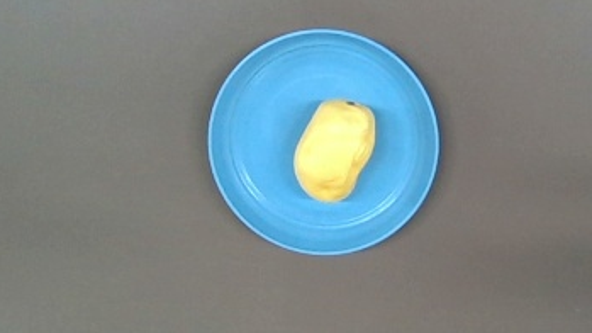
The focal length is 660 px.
With only a small cloth at hand, which would be easier to cover completely, the yellow potato or the light-blue plate near <267, 102>?
Answer:
The yellow potato
Is it a mistake to try to cover the yellow potato with a cloth cut exactly to the outline of the light-blue plate near <267, 102>?
Answer:
No
